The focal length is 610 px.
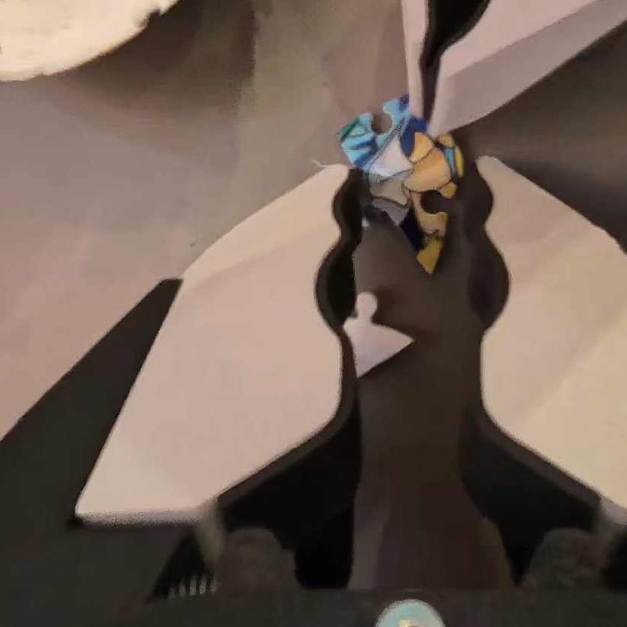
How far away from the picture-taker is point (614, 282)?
8.6 centimetres

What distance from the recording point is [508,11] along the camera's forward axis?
87mm

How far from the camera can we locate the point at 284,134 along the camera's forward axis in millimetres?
148

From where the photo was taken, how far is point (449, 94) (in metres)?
0.108

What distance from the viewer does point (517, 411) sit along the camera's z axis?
2.82 inches

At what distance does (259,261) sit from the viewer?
99mm

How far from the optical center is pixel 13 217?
0.169 meters

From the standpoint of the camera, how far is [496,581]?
5.69 inches

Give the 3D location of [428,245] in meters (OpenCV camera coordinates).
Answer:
(0.029, -0.017, 0.138)

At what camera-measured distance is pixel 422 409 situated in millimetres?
145
